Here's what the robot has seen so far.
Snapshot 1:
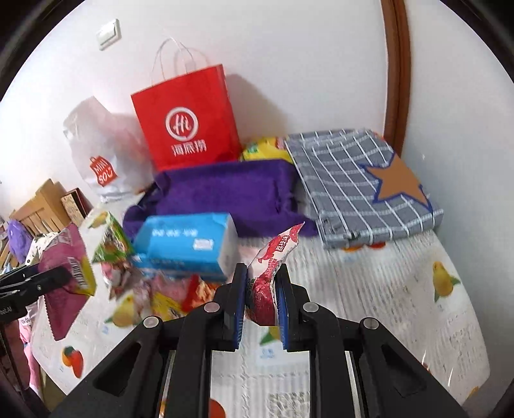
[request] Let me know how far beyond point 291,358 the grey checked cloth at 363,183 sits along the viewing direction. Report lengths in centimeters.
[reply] 18.5
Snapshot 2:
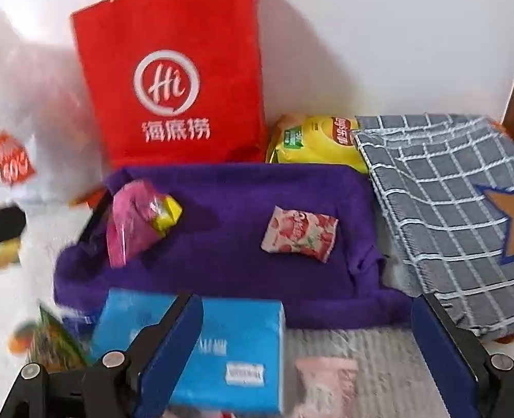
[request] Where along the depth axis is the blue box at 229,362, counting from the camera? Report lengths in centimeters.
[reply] 20.2
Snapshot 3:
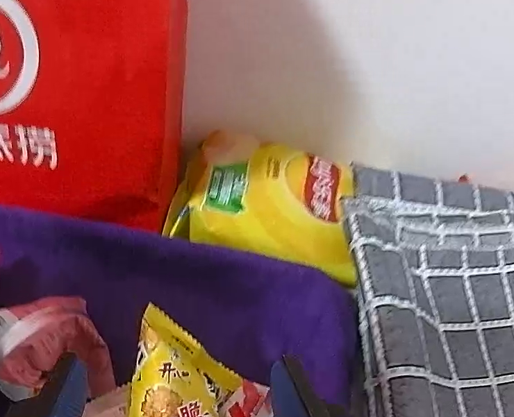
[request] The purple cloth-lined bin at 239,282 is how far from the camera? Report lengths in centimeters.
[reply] 27.3
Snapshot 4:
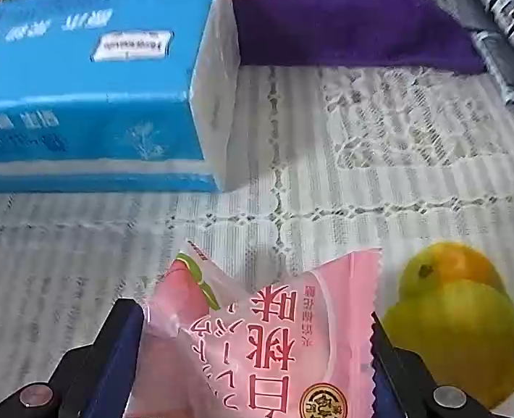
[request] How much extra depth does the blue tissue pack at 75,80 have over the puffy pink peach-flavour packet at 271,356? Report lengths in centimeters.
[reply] 4.0
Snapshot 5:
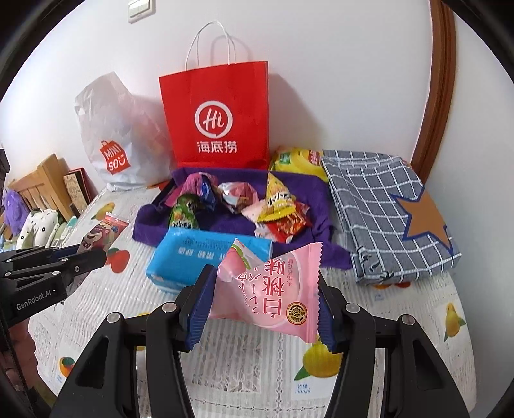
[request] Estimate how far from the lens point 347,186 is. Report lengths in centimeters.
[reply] 35.1
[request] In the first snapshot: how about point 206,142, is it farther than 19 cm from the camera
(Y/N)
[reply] Y.
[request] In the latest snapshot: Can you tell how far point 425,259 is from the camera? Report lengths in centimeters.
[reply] 25.9
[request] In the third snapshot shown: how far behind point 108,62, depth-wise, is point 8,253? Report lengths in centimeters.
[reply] 6.7
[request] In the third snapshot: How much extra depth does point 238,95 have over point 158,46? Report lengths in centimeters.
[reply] 15.0
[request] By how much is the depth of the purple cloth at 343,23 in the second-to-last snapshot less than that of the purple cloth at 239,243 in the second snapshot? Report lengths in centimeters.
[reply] 15.8
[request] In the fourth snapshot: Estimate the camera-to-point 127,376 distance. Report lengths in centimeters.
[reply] 9.7
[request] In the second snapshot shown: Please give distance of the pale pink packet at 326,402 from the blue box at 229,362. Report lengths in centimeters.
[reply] 8.3
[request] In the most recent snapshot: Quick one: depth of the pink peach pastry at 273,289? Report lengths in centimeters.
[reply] 9.8
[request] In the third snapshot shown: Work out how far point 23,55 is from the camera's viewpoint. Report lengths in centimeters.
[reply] 19.4
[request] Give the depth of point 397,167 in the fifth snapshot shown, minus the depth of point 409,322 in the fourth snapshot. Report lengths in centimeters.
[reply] 25.1
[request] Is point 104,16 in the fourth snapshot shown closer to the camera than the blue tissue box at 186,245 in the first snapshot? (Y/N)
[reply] Y.
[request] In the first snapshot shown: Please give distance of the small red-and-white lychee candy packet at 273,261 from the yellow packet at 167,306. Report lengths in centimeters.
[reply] 17.7
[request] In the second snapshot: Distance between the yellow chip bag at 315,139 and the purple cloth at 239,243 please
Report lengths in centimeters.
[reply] 18.5
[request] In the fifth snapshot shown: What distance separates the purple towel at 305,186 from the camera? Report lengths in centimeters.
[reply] 41.8
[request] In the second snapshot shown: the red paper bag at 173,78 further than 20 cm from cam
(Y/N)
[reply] Y.
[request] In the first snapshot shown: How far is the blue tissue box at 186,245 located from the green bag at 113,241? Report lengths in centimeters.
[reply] 11.7
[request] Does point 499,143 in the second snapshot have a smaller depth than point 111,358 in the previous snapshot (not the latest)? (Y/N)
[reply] N.
